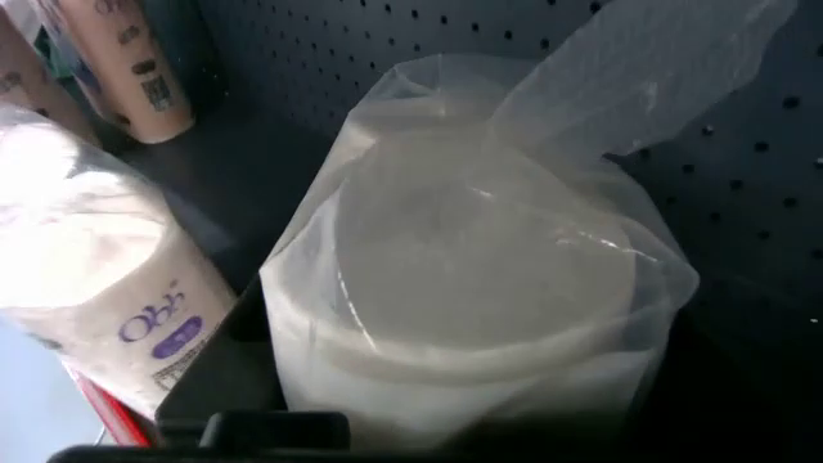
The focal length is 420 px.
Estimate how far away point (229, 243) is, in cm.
37.8
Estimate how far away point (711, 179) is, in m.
0.260
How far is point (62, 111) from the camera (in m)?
0.389
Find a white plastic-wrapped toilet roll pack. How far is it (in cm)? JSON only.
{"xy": [116, 291], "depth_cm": 15.7}
